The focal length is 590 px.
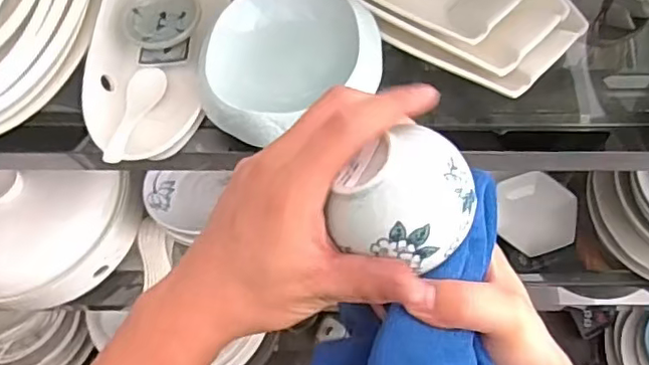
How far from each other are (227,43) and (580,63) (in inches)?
32.63

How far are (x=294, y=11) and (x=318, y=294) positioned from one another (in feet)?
1.26

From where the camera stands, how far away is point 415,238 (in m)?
0.28

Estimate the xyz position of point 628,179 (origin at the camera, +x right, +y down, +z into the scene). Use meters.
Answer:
(0.456, -0.002, 0.839)

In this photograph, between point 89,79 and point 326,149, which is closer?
point 326,149

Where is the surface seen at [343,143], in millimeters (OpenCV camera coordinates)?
(10, -19, 287)

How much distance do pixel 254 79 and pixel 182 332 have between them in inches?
13.58

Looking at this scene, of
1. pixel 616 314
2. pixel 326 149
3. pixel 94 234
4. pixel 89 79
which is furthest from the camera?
pixel 616 314

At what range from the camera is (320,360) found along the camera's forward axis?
342 millimetres

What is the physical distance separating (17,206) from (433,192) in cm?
78.5

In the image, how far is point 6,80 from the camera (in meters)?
0.65

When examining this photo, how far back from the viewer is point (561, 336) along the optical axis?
1.33 metres

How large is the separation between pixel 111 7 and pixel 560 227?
0.69 meters

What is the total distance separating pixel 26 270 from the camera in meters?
0.93

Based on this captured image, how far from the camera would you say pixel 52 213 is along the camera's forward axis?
3.010 feet

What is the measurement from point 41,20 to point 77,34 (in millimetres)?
38

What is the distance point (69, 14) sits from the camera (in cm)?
67.0

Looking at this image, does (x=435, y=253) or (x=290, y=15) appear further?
(x=290, y=15)

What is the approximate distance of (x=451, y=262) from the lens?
30.1 cm

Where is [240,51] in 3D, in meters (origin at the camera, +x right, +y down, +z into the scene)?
(-0.083, -0.133, 0.611)

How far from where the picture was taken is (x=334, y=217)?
300 millimetres

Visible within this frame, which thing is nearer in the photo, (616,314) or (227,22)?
(227,22)

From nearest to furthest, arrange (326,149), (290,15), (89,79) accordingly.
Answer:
1. (326,149)
2. (290,15)
3. (89,79)
